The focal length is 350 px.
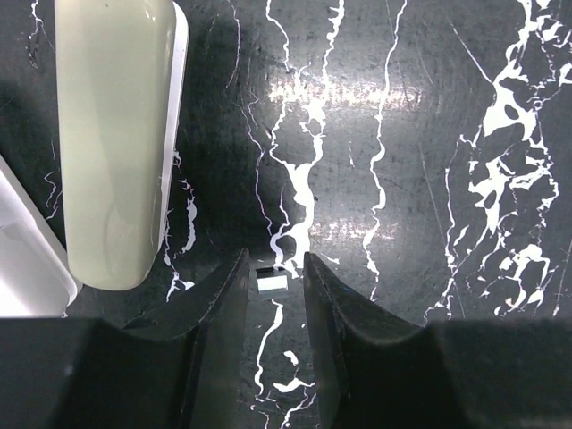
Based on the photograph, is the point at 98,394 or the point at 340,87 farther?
the point at 340,87

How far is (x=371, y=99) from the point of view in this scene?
15.3 cm

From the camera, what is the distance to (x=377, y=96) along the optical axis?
0.153 meters

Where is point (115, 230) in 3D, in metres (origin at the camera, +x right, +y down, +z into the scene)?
(-0.055, 0.004, 0.116)

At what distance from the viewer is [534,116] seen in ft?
0.540

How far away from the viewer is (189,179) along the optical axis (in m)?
0.155

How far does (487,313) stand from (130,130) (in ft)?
0.687

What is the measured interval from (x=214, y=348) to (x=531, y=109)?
0.178 m

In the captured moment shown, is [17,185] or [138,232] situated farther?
[17,185]

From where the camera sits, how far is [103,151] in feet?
0.339

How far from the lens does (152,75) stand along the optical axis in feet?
0.316

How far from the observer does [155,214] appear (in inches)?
4.89

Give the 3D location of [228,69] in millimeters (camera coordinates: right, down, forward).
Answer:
(-21, -60, 142)

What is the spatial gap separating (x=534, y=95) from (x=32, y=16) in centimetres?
21.3

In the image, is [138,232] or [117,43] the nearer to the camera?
[117,43]

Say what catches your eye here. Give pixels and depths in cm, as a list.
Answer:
- stapler (117, 134): 10.2 cm

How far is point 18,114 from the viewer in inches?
5.45

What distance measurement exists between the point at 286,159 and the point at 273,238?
0.039 meters
